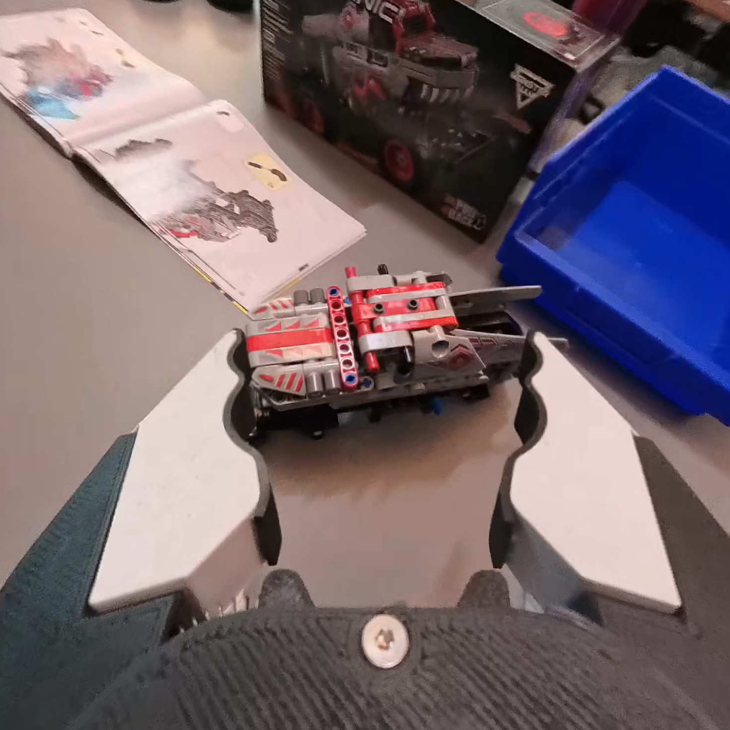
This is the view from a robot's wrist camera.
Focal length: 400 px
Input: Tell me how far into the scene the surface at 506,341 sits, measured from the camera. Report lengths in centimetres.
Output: 19.6 centimetres
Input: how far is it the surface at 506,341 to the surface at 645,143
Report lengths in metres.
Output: 0.395 metres
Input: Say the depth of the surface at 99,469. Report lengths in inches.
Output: 3.2 inches
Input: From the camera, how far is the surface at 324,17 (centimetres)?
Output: 30.5 centimetres
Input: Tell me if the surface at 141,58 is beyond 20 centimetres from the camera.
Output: Yes
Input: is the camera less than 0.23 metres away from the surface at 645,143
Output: No
